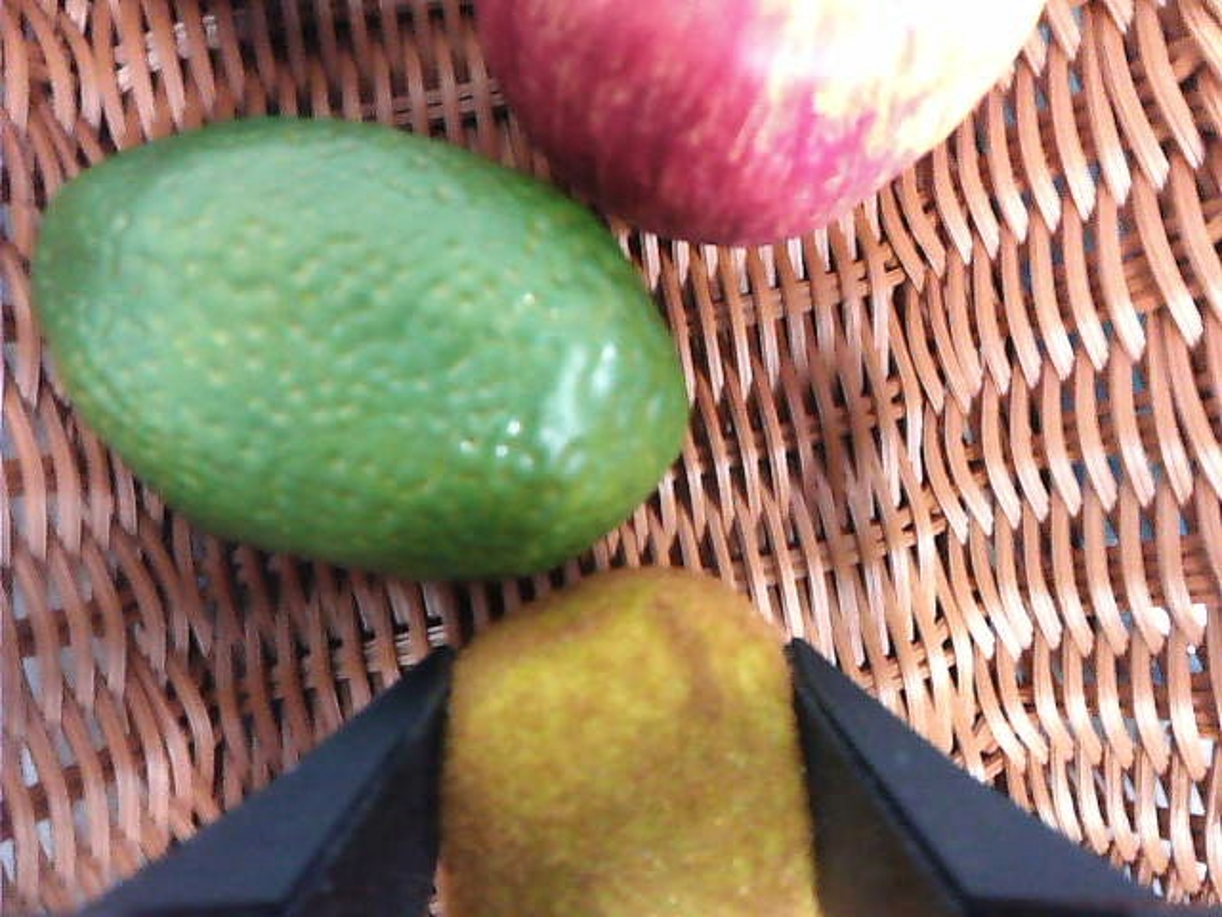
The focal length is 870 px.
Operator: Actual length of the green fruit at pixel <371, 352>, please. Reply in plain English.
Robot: I'd guess 81 mm.
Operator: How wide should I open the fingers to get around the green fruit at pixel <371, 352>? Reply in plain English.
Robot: It measures about 52 mm.
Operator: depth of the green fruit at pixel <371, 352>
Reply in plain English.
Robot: 96 mm or so.
